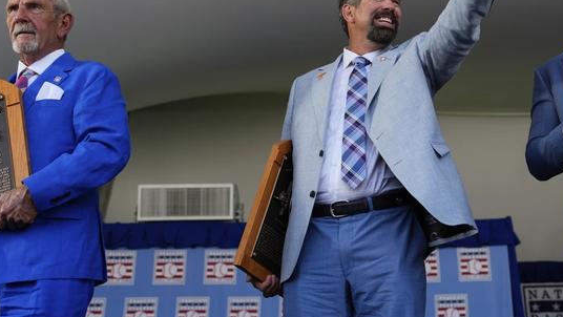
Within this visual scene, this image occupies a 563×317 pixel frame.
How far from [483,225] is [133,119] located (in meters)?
2.97

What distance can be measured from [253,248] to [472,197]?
176 inches

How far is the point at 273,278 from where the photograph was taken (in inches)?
90.9

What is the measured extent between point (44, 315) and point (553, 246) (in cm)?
497

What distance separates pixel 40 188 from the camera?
2104 mm

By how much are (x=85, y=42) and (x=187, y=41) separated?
24.1 inches

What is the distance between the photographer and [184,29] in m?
5.10

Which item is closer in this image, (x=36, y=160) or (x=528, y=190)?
(x=36, y=160)

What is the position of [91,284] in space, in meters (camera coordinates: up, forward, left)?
(-0.32, 2.19, 0.48)

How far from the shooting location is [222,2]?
4903mm

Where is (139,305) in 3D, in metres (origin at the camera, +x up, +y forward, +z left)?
(-0.83, 4.91, 0.80)

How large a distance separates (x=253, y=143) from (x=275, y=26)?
1537 mm

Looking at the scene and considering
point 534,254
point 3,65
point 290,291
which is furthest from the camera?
point 534,254

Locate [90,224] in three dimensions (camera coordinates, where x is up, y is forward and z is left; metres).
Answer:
(-0.17, 2.23, 0.49)

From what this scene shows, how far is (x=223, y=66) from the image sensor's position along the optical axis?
5.68m

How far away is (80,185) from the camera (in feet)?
7.04

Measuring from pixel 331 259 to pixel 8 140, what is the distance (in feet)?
2.89

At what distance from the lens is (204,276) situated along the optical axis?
16.2 ft

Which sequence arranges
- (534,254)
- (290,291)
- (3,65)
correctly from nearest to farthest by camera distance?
1. (290,291)
2. (3,65)
3. (534,254)

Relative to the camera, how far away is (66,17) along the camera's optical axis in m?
2.50

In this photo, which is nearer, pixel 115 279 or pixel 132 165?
pixel 115 279

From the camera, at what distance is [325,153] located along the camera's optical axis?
7.57ft

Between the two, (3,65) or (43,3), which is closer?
(43,3)
